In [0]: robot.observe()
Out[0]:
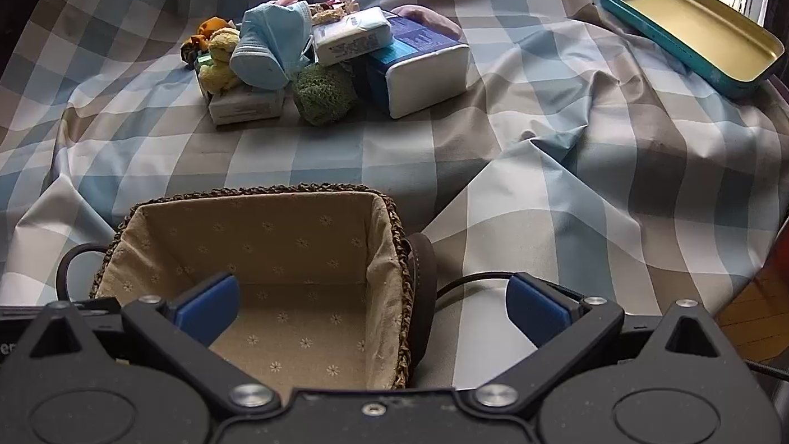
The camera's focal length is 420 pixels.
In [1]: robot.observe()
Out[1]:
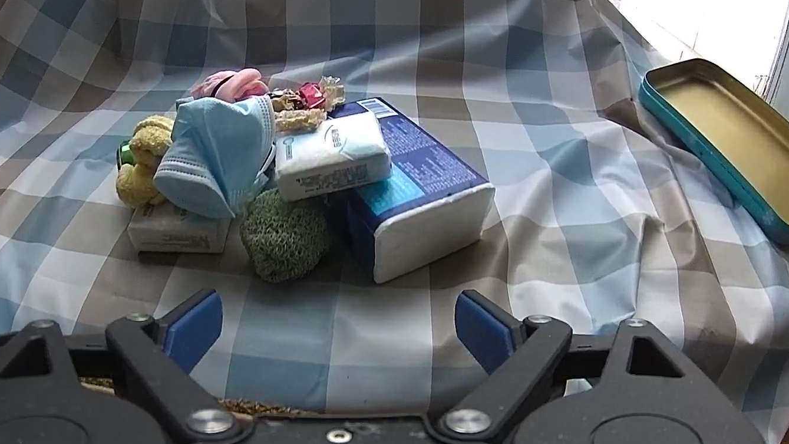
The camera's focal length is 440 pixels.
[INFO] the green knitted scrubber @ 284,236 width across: 5.9 centimeters
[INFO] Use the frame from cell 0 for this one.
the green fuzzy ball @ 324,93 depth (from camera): 38.2 centimeters
